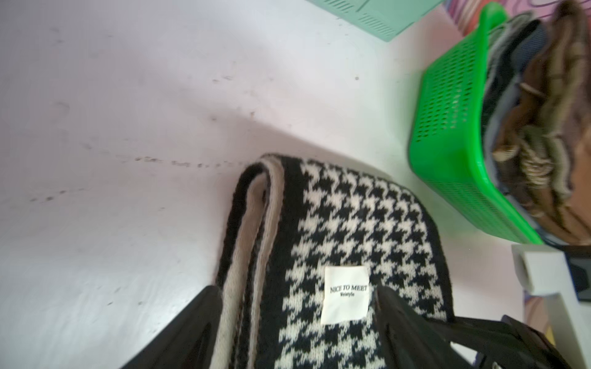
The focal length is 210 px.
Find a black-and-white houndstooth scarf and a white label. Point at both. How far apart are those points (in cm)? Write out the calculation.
Black-and-white houndstooth scarf: pixel (315, 214), depth: about 18.3 cm
White label: pixel (345, 304), depth: about 19.1 cm
Difference in the image plane: about 8.5 cm
Depth difference = 19.1 - 18.3 = 0.8 cm
Total distance = sqrt(difference in the image plane^2 + depth difference^2) = sqrt(8.5^2 + 0.8^2) = 8.5 cm
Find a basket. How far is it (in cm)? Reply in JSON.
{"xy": [446, 158], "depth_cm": 25.6}
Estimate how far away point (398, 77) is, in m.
0.32
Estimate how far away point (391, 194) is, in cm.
20.6
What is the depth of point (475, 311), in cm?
39.5
